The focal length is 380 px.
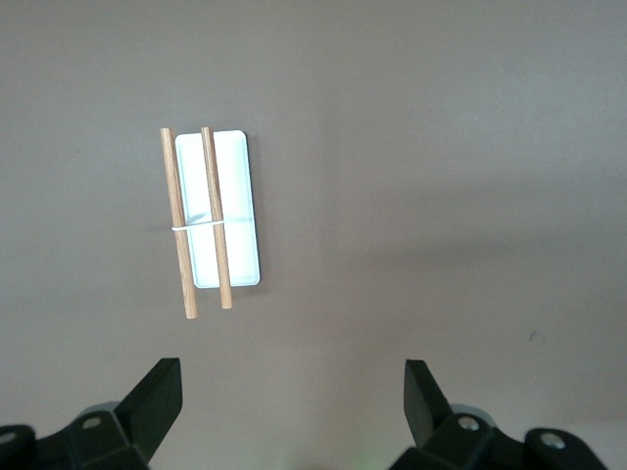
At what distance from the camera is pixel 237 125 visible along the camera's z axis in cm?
57.3

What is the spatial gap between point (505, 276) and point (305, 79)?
17.42 inches

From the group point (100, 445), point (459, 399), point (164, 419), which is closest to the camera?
point (100, 445)

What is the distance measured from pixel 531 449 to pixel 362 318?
1.766ft

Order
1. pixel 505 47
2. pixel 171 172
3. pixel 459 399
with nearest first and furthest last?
pixel 171 172 < pixel 505 47 < pixel 459 399

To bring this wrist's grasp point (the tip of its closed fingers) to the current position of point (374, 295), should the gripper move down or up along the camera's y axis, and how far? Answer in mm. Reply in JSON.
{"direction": "down", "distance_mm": 29}

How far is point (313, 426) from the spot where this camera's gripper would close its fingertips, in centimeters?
56.6

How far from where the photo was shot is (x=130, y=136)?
22.67 inches

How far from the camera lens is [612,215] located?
1.956 ft

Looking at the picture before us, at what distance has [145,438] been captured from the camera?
0.12 meters

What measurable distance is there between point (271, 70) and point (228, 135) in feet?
0.38

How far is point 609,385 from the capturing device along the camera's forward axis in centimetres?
64.8

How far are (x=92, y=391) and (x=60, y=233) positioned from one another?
0.912ft

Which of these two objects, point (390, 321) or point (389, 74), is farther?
point (390, 321)

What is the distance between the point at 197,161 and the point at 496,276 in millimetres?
507

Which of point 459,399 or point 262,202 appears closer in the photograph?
point 262,202

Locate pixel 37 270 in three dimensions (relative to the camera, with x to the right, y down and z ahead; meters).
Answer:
(-0.454, 0.051, 0.613)

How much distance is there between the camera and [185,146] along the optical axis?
22.45 inches

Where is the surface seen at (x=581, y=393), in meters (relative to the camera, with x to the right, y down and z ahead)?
(0.458, 0.266, 0.651)

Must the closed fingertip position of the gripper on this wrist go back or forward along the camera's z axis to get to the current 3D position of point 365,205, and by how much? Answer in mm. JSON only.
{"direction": "forward", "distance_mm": 430}

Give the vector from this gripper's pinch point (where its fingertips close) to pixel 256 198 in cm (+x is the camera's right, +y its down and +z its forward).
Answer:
(-8.4, -12.6, 42.8)

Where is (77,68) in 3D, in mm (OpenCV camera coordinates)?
(-354, -254, 558)

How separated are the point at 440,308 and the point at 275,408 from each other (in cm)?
33.0

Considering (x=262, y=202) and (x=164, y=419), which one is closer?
(x=164, y=419)

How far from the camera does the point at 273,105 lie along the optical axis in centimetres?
56.7

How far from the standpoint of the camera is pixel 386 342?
0.64 meters

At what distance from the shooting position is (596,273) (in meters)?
0.61
